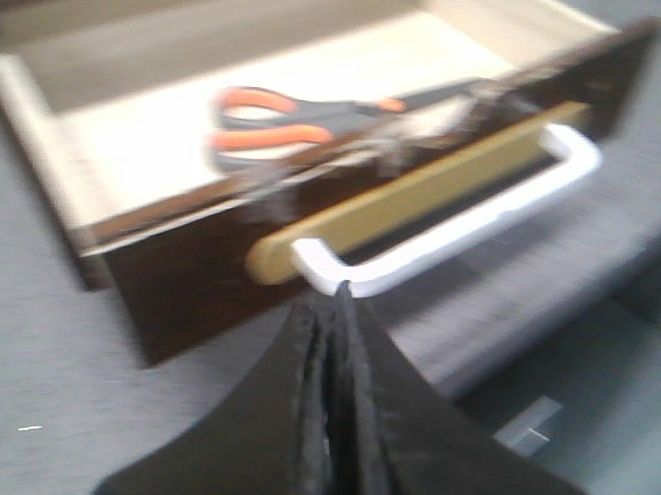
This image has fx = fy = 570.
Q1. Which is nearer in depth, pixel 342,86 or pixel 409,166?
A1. pixel 409,166

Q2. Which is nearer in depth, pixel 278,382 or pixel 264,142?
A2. pixel 278,382

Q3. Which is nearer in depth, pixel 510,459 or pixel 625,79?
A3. pixel 510,459

